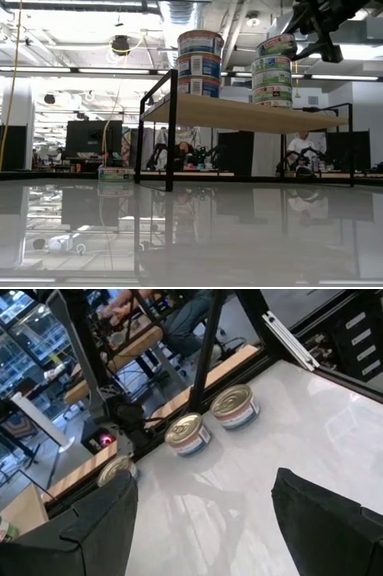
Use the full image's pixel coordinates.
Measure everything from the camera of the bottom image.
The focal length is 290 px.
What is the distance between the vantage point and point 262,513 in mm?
383

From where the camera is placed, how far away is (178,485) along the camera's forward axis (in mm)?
525

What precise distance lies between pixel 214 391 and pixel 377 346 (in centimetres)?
37.8

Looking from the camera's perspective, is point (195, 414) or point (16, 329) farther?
point (16, 329)

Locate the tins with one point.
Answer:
[117,467]

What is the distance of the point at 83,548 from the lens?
0.059 m

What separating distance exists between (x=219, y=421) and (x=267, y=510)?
0.731 ft

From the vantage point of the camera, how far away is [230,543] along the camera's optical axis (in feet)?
1.235

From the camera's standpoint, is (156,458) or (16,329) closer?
(156,458)

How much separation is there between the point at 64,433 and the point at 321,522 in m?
4.250

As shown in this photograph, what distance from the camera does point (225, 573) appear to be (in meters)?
0.348

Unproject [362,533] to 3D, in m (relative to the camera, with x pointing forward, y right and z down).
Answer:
(0.063, 0.036, 0.021)

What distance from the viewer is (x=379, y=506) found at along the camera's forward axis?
31.0cm

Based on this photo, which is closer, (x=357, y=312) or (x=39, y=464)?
(x=357, y=312)

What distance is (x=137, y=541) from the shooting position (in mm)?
475

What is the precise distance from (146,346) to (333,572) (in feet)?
6.326

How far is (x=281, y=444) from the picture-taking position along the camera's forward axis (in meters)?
0.457

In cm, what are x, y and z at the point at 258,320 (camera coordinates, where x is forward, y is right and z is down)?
(61.7, 13.9, -23.3)
